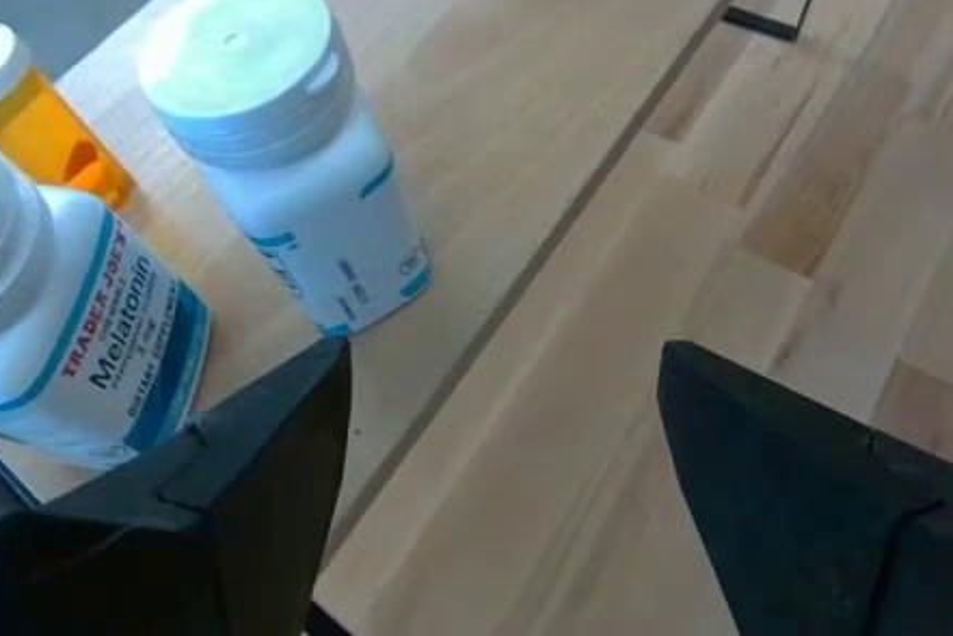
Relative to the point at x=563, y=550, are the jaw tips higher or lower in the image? higher
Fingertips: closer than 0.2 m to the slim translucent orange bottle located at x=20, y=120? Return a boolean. true
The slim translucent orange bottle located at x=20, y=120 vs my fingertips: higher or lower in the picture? higher
